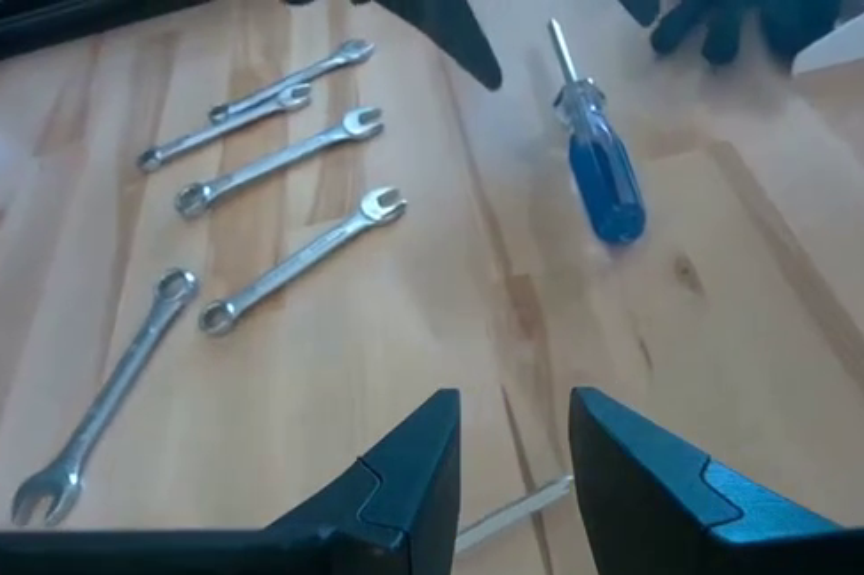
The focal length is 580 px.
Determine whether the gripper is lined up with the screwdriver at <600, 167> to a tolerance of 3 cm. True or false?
false
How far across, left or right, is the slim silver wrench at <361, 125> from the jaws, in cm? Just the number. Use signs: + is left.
7.9
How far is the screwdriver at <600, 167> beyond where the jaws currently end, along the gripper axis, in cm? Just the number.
16.3
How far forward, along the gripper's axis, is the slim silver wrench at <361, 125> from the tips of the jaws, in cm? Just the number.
24.6
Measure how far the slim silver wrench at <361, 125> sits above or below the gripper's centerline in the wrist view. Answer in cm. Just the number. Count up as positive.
4.1
